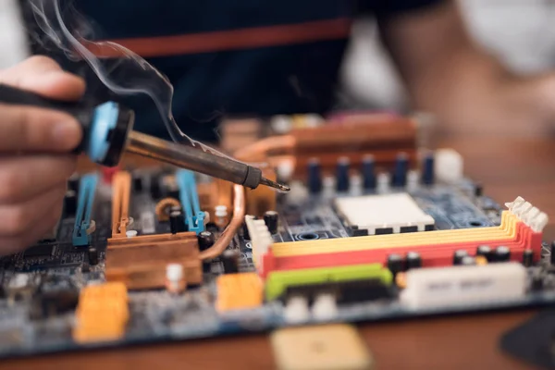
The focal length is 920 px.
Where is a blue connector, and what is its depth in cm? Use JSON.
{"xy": [84, 210], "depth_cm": 50.0}
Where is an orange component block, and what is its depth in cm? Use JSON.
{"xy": [102, 313], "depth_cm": 37.9}
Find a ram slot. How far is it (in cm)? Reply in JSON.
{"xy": [401, 244], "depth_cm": 43.5}
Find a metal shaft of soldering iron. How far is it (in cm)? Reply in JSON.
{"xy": [198, 161], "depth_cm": 43.2}
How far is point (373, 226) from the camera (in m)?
0.464
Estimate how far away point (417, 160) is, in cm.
57.3
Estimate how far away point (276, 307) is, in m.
0.392
